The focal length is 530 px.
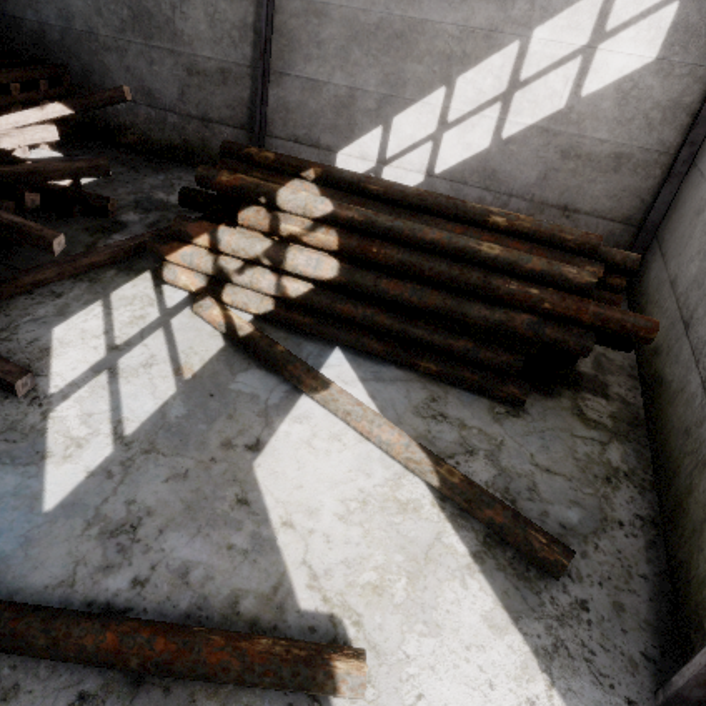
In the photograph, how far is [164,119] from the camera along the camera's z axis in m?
12.0

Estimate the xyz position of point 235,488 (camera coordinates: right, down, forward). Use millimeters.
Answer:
(-1201, 1346, 5345)

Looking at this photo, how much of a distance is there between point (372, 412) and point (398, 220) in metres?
2.59

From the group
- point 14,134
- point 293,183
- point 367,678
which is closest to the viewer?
point 367,678

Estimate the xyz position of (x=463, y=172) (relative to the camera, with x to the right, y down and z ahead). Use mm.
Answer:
(2130, -3580, 10495)

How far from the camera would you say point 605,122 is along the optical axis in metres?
9.31

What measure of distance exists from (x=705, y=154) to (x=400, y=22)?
5.51 metres

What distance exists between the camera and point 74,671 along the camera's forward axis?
3.84m

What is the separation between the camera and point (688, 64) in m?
8.55

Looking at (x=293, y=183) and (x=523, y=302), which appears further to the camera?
(x=293, y=183)

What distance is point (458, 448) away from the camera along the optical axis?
636 cm

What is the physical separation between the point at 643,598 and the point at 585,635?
802mm

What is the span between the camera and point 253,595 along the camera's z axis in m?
4.54

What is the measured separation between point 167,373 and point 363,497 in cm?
286

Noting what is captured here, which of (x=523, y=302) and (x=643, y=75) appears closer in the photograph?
(x=523, y=302)

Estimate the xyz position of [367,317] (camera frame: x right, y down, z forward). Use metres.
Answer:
(0.16, -0.50, 7.21)

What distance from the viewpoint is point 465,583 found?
16.4ft

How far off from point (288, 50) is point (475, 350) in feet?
24.4

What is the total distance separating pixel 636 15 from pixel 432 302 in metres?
5.93

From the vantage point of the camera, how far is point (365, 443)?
20.2 ft

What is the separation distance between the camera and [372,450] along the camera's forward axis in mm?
6096

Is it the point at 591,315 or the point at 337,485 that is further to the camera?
the point at 591,315

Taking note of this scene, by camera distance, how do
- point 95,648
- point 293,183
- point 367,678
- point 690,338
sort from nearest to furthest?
point 95,648, point 367,678, point 690,338, point 293,183
